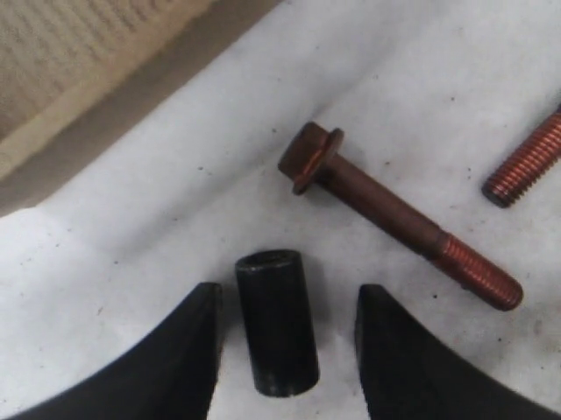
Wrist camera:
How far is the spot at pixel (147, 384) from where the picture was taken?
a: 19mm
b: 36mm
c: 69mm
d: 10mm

c

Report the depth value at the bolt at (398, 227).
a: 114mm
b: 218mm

a

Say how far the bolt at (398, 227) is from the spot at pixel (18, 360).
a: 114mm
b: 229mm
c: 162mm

a

